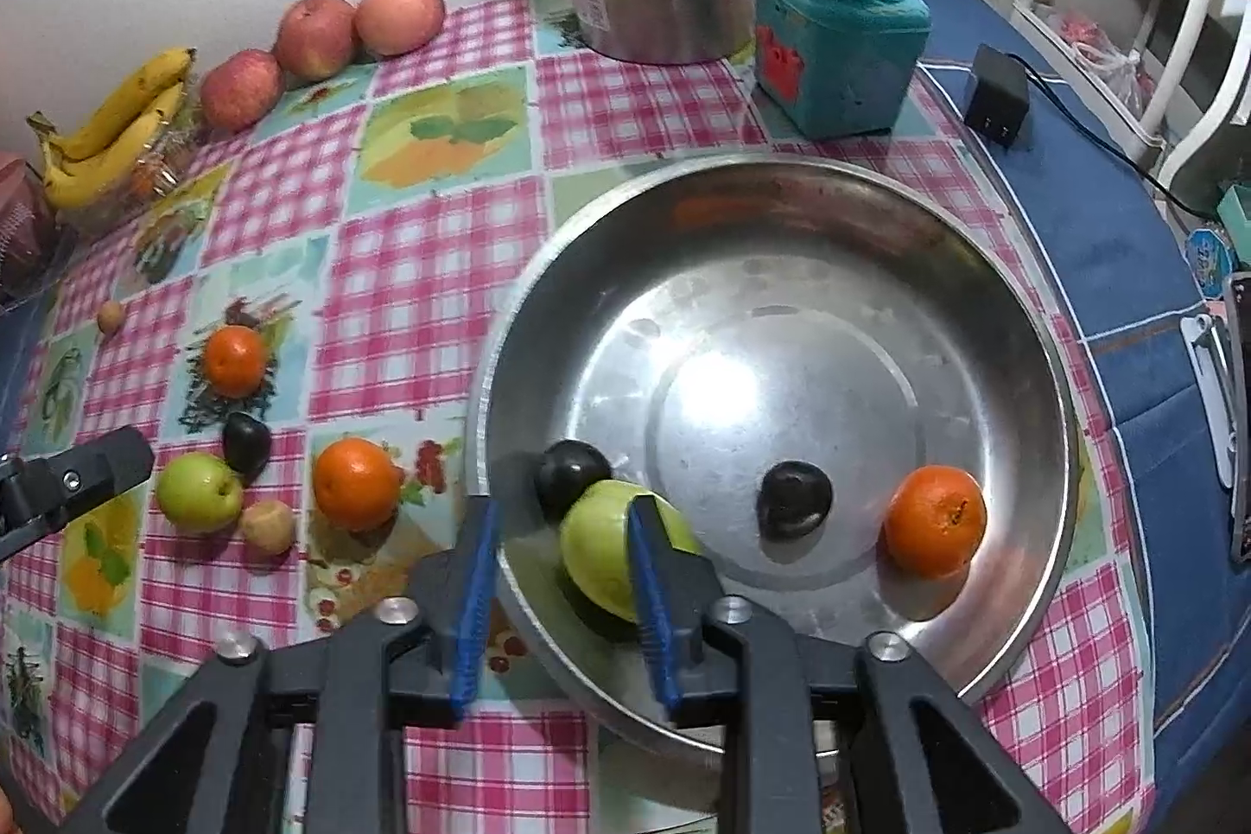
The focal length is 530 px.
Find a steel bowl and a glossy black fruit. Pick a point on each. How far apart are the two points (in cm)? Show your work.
Steel bowl: at (725, 317), depth: about 21.4 cm
Glossy black fruit: at (571, 466), depth: about 18.0 cm
Gap across the image: about 8.6 cm
Depth gap = 21.4 - 18.0 = 3.4 cm
Straight-line distance = sqrt(gap across the image^2 + depth gap^2) = sqrt(8.6^2 + 3.4^2) = 9.2 cm
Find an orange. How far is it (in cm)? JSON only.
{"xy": [936, 516], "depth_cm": 13.5}
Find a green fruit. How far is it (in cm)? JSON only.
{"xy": [197, 489], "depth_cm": 19.4}
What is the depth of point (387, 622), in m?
0.072
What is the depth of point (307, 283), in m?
0.272
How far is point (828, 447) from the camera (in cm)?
18.3
